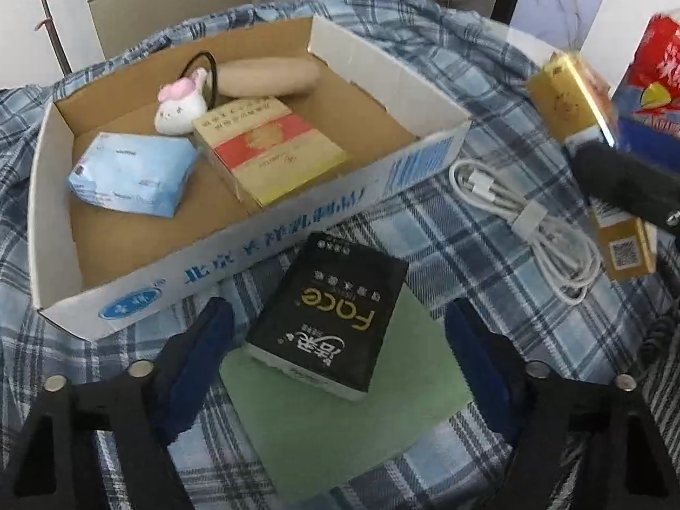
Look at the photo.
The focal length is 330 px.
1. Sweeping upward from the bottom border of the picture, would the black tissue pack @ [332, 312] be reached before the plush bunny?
yes
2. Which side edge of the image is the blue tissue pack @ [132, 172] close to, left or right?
left
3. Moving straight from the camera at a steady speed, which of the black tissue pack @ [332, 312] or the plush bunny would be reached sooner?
the black tissue pack
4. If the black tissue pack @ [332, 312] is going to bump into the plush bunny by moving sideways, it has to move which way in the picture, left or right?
left
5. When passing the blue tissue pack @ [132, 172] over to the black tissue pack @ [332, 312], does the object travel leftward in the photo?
no
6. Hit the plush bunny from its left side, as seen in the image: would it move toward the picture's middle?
yes
